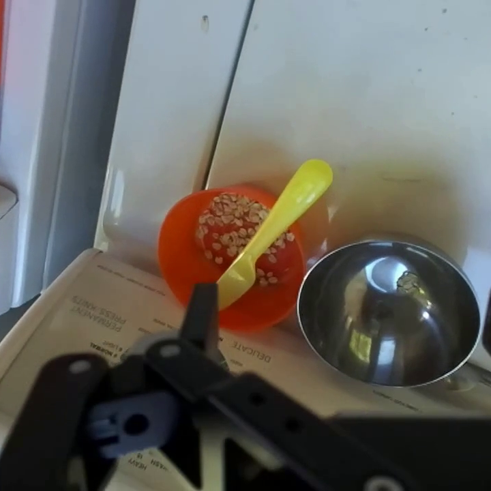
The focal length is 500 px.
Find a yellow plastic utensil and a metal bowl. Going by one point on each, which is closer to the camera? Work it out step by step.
Yellow plastic utensil: at (308, 185), depth ≈ 32.2 cm
Metal bowl: at (387, 299), depth ≈ 37.5 cm
Compare the depths: 32.2 < 37.5
Answer: yellow plastic utensil
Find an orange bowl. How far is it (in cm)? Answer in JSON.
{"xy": [262, 307], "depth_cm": 40.7}
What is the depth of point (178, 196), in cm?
42.1
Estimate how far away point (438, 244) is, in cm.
37.1
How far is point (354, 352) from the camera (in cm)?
37.0
